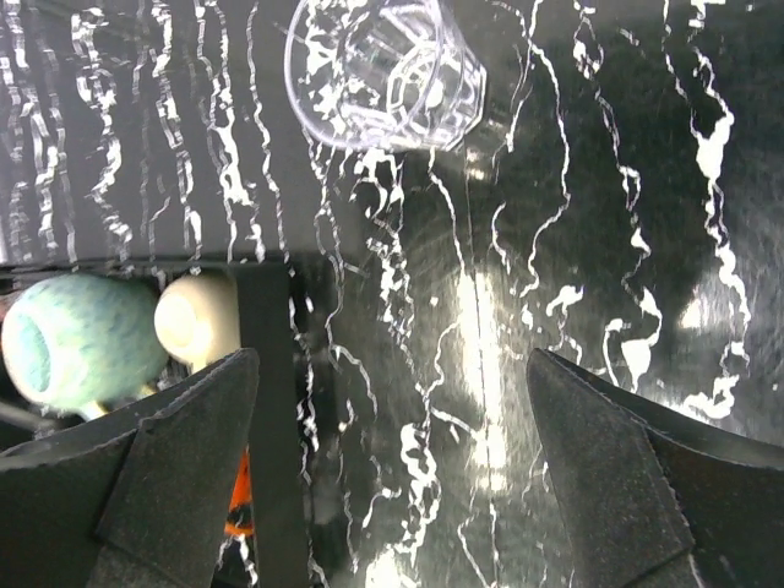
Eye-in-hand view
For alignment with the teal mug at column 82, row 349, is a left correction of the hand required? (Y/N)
Y.

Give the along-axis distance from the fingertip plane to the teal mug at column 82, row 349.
Approximately 108 millimetres.

